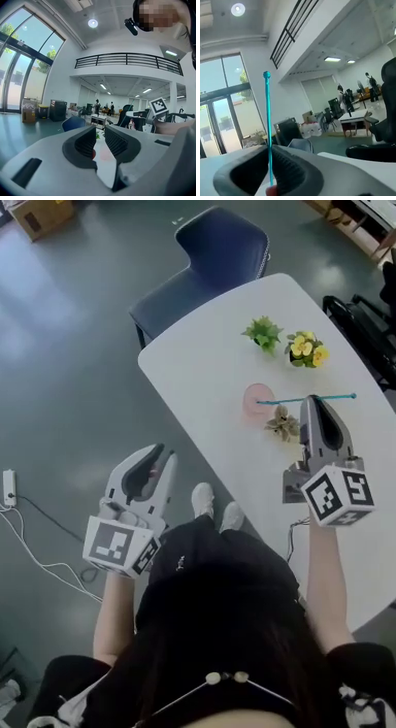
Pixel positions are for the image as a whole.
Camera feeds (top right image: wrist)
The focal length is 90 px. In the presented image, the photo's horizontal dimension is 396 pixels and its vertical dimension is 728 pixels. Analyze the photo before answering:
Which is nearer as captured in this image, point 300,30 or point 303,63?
point 300,30

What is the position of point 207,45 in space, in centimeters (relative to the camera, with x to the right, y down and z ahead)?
(-336.5, -225.3, 204.5)

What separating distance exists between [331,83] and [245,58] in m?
5.078

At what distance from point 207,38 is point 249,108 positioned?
362.9 centimetres

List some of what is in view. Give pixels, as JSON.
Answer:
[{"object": "stick", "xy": [269, 124]}]

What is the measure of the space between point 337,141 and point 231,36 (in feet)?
17.414

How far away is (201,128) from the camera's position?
173.3 cm

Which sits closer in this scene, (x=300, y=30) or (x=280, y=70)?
(x=300, y=30)

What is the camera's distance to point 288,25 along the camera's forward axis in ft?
8.223

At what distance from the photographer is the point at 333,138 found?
2.323 meters

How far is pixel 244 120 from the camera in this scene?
2727 mm

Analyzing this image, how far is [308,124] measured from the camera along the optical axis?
3.029 meters

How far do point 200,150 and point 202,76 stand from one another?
2.891m

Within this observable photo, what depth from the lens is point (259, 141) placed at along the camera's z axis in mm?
2363

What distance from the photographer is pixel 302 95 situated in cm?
410.9

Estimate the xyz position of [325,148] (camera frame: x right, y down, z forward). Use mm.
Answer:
(696, 1132, 1937)

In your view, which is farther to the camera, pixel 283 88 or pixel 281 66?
pixel 283 88

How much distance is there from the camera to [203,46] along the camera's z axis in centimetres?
190.7
